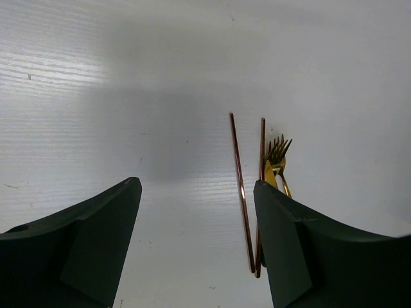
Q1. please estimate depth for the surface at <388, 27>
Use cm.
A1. Around 29.6 cm.

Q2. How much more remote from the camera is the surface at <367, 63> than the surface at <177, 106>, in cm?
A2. It's 5.5 cm deeper.

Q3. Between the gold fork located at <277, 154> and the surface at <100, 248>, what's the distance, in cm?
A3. Close to 24.1 cm.

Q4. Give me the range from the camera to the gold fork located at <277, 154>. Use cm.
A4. Its depth is about 29.8 cm.

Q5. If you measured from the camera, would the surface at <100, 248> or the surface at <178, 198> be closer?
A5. The surface at <100, 248> is in front.

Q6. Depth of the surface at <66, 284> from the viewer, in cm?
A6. The camera is 7.3 cm from the surface at <66, 284>.

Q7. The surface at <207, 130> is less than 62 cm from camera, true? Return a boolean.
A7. True

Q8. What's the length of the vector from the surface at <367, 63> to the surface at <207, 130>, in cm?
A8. Around 21.6 cm.

